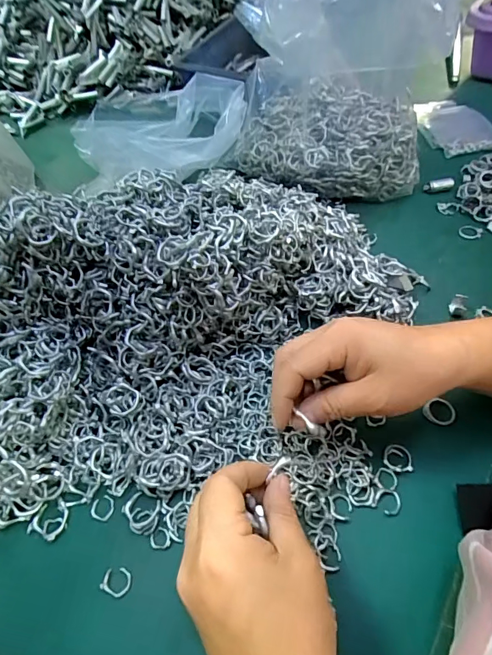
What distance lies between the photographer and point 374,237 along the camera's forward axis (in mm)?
444

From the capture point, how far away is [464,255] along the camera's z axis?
16.73 inches

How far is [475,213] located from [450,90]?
288mm

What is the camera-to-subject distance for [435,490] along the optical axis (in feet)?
0.97

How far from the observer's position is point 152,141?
0.39 m

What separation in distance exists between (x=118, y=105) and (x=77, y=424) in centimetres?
54.6

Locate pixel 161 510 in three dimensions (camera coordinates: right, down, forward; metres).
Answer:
(-0.059, 0.130, 0.291)

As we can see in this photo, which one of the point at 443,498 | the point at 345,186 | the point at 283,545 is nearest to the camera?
the point at 283,545

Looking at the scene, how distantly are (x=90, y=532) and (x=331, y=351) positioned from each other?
209 millimetres

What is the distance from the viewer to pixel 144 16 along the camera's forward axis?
0.66m

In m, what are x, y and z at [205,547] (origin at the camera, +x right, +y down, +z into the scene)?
(-0.019, 0.100, 0.188)

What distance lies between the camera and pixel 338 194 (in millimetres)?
477

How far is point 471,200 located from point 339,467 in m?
0.35

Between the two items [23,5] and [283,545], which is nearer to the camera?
[283,545]

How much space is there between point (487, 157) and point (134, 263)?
46.1 cm

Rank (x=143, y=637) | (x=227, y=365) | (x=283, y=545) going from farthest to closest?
(x=227, y=365) → (x=143, y=637) → (x=283, y=545)

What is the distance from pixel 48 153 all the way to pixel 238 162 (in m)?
0.28

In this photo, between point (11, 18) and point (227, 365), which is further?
point (11, 18)

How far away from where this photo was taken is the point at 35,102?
65.2cm

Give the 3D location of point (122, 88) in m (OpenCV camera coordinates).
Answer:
(-0.198, -0.384, 0.662)

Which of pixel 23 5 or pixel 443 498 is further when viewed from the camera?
pixel 23 5

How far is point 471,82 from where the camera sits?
0.62m

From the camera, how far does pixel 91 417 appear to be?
32.8cm
